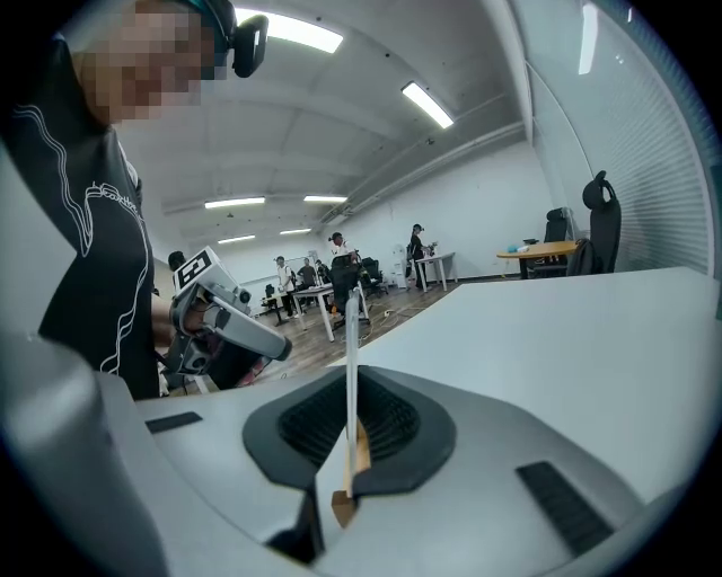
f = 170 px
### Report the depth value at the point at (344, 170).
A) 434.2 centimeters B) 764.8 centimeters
A

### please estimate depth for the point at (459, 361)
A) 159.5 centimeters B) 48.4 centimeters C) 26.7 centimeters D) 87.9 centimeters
C

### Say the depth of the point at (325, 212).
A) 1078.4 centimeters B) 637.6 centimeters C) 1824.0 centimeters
B

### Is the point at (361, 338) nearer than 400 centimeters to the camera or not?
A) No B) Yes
B

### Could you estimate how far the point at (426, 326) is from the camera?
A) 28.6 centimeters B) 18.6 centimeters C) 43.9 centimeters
C

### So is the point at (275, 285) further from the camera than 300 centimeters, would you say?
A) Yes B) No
A

